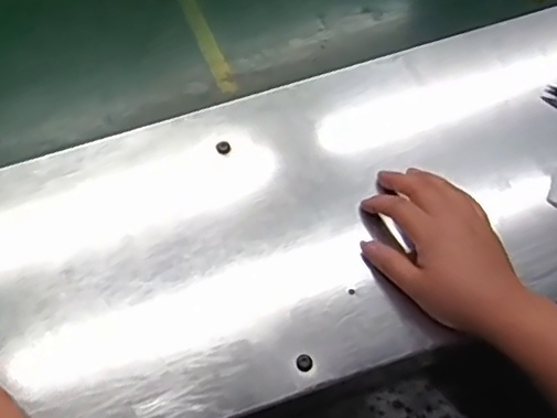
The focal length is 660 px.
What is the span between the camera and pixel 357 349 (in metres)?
0.492

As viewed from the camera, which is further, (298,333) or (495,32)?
(495,32)

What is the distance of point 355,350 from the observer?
1.611 ft

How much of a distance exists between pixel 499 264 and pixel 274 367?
0.569 ft

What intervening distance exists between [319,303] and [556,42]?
0.353 metres

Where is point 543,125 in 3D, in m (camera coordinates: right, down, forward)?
(0.231, -0.075, 0.611)

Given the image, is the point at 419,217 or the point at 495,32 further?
the point at 495,32

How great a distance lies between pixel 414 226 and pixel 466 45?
23.1cm

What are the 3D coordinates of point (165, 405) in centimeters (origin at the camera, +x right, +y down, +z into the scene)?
(-8.0, 13.8, 46.7)

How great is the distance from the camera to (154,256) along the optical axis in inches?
20.40

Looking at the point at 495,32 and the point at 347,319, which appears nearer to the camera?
the point at 347,319

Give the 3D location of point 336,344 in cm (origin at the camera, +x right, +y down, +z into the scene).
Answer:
(4.0, 9.8, 49.3)

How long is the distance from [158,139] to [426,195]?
0.231 m

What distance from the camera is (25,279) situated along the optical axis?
517 mm

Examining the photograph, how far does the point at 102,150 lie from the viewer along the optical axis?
577mm

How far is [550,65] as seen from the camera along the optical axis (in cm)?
63.4

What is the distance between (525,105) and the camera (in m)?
0.618

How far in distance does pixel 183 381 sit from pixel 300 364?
0.277 feet

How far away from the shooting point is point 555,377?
442 mm

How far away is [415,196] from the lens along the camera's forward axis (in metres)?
0.518

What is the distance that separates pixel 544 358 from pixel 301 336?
0.158 m
